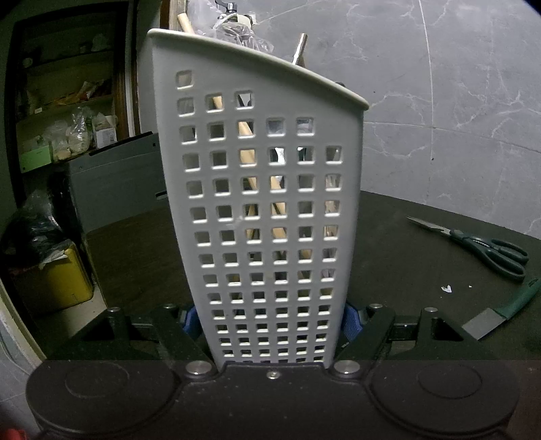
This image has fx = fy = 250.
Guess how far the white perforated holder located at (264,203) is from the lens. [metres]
0.075
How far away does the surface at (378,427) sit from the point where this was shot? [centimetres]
3.6
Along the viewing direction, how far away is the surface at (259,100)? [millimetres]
63
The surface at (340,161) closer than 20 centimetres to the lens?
yep
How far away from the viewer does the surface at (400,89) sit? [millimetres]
353
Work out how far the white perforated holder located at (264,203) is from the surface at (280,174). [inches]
0.4
